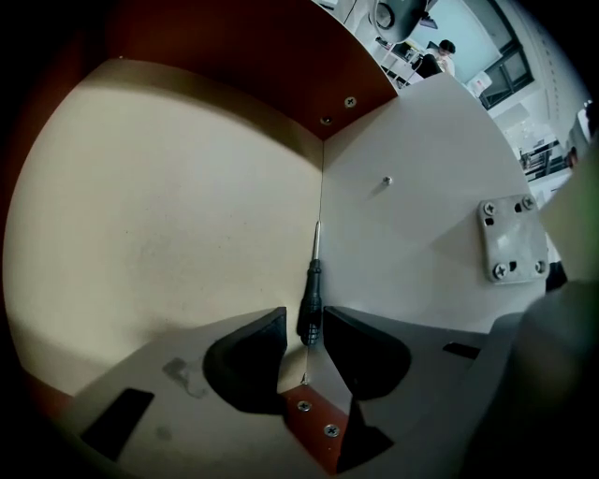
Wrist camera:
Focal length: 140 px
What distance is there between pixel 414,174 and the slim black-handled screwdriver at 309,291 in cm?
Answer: About 12.6 cm.
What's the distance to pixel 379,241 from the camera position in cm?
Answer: I'd estimate 10.1 cm.
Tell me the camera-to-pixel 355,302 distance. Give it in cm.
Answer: The depth is 9.9 cm.
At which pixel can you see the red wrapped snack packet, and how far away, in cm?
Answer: I'd need a view that shows the red wrapped snack packet, and this one doesn't.
